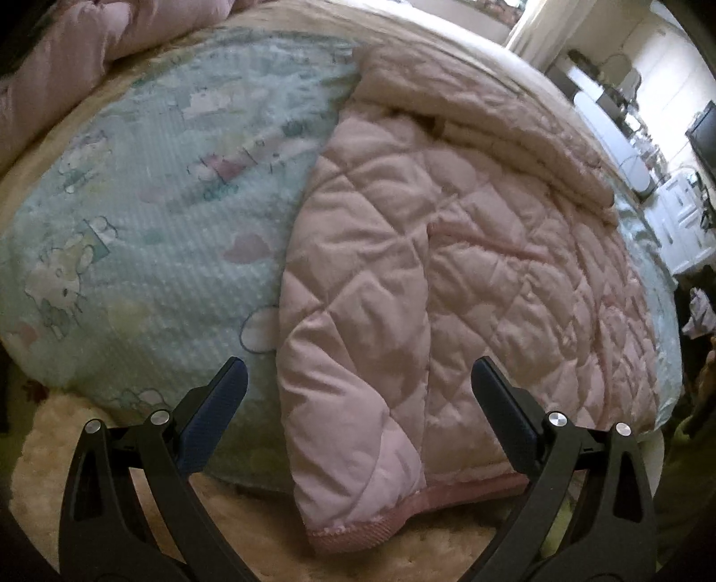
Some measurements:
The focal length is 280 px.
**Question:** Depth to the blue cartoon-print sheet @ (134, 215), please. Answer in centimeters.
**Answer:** It's 16.3 cm away.

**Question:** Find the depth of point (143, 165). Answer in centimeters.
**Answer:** Maybe 18.6 cm.

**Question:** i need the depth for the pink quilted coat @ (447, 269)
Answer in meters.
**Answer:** It's about 0.171 m away.

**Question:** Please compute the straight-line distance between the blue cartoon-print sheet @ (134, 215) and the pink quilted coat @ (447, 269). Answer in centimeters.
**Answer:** Around 24.3 cm, point to point.

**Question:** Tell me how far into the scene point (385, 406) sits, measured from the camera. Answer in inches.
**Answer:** Somewhere near 5.0 in.

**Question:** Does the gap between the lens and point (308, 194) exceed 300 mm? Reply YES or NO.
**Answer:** NO

